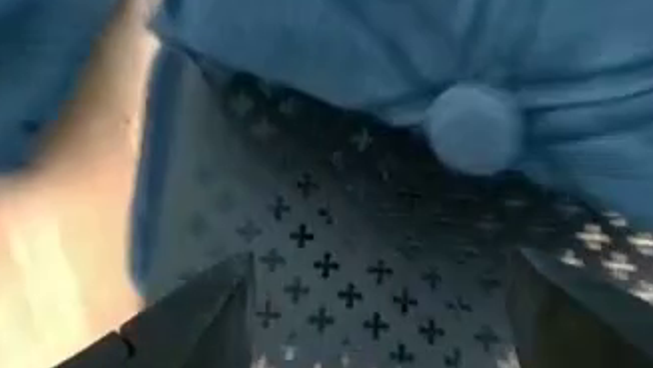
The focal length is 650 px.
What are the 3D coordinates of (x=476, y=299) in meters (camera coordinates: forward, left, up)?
(0.188, -0.043, -0.033)

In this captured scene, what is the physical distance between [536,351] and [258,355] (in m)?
0.10

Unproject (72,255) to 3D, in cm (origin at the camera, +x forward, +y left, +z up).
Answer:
(32.4, 12.9, -3.6)

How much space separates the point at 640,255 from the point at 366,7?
0.412 feet

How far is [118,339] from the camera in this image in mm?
71

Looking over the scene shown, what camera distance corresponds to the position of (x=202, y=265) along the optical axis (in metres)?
0.19

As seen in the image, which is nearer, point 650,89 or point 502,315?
point 650,89

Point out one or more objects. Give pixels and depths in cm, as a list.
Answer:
- hat (534, 9): 11.1 cm

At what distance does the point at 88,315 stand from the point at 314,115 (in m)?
0.18

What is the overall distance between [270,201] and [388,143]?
0.134ft

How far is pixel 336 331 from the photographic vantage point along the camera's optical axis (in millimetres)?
185

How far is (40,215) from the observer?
329 mm

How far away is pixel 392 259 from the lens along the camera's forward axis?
7.51 inches

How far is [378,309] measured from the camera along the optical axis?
0.19 metres

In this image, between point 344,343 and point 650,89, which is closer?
point 650,89

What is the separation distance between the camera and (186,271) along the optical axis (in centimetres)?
18.8

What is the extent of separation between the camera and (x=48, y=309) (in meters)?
0.32

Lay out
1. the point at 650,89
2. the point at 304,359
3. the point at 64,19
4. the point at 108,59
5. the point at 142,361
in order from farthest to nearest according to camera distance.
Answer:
the point at 108,59 > the point at 64,19 > the point at 304,359 > the point at 650,89 > the point at 142,361
